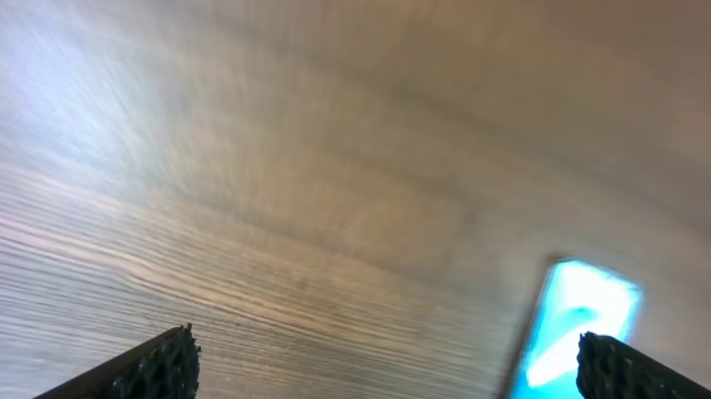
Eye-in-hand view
- gripper approach distance the phone at [566, 342]: 5 inches
- L/R of the phone at [566, 342] w.r.t. gripper: right
